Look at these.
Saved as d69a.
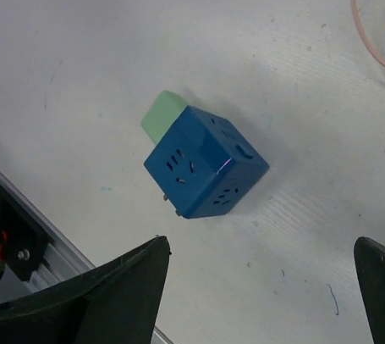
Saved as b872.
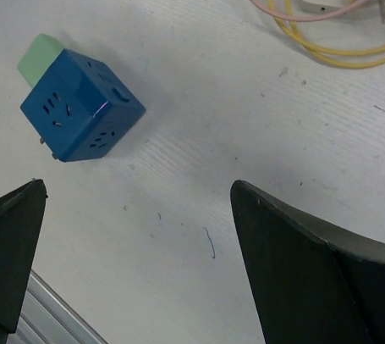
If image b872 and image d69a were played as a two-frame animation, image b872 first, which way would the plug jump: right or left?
right
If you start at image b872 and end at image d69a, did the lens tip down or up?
up
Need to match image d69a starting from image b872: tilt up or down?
up
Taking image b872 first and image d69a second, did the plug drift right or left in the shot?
right
